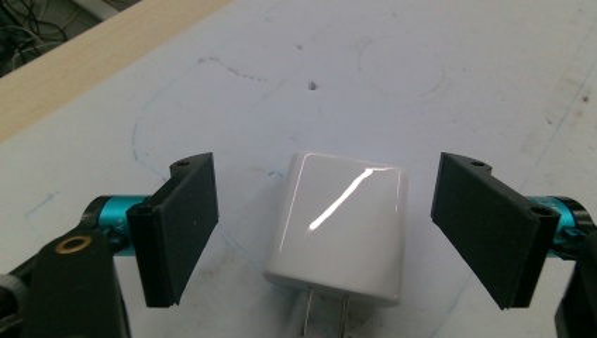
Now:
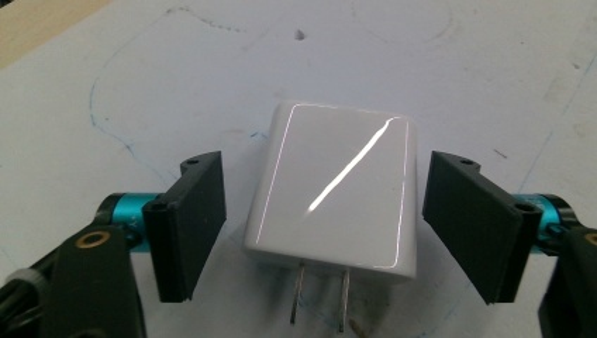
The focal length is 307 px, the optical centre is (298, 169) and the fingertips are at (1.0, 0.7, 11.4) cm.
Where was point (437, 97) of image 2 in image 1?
[428, 145]
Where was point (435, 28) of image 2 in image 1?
[430, 84]
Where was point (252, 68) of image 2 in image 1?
[271, 114]
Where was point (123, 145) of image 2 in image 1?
[160, 178]
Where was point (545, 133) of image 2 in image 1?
[520, 180]
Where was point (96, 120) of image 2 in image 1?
[138, 155]
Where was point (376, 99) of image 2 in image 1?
[376, 146]
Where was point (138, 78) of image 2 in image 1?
[174, 119]
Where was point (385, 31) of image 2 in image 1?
[386, 85]
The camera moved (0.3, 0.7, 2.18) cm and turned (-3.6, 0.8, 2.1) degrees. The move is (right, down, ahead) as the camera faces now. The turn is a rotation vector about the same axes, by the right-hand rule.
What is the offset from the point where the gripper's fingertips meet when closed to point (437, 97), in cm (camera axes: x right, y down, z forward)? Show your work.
Match in image 1: (428, 145)
Lens distortion: small
Without the rotation = (428, 145) rotated by (3.6, -0.8, -2.1) degrees = (423, 121)
Shift in y = 121 - 97 = 24 px
Pixels from centre = 121 - 169 = -48 px
Depth = (focal length * move down - pixels from centre * move ahead) / shift = (307 * 0.7 - (-48) * 2.18) / 24 = (214.9 - (-104.64)) / 24 = 319.54 / 24 = 13.3 cm
Right of the camera = (x - centre x) * depth / focal length = (437 - 298) * 13.3 / 307 = 6.0 cm
Down from the camera = (y - centre y) * depth / focal length = (97 - 169) * 13.3 / 307 = -3.1 cm
From the fingertips = (right, down, depth) - fingertips = (6.0, -3.1, 13.3) - (1.0, 0.7, 11.4) = (5.0, -3.8, 1.9) cm
Between the fingers? no
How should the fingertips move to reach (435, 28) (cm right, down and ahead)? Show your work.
Match in image 1: (430, 84)
Lens distortion: small
Without the rotation = (430, 84) rotated by (3.6, -0.8, -2.1) degrees = (424, 59)
Shift in y = 59 - 28 = 31 px
Pixels from centre = 59 - 169 = -110 px
Depth = (focal length * move down - pixels from centre * move ahead) / shift = (307 * 0.7 - (-110) * 2.18) / 31 = (214.9 - (-239.8)) / 31 = 454.7 / 31 = 14.7 cm
Right of the camera = (x - centre x) * depth / focal length = (435 - 298) * 14.7 / 307 = 6.6 cm
Down from the camera = (y - centre y) * depth / focal length = (28 - 169) * 14.7 / 307 = -6.8 cm
From the fingertips = (right, down, depth) - fingertips = (6.6, -6.8, 14.7) - (1.0, 0.7, 11.4) = (5.6, -7.5, 3.3) cm
Between the fingers? no
